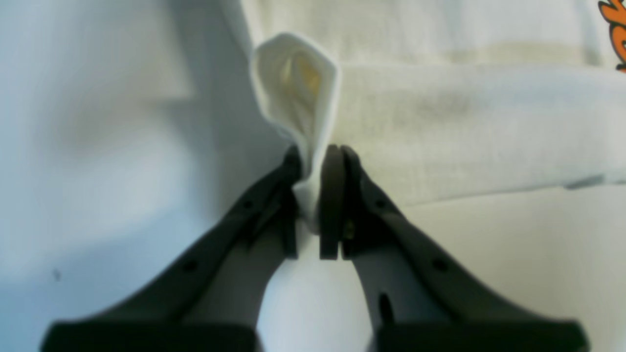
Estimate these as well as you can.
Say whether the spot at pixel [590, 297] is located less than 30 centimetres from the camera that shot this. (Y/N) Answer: Y
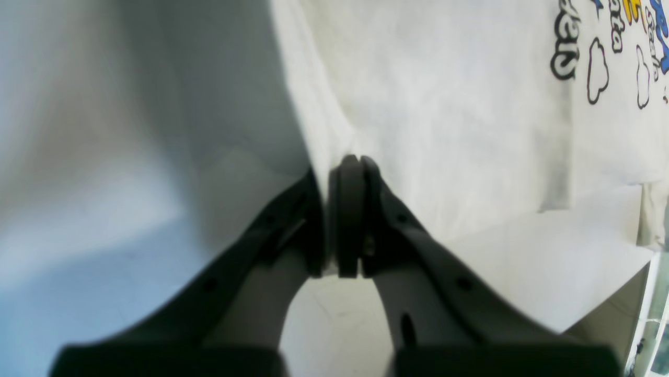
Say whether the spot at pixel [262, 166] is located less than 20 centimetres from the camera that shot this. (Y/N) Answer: Y
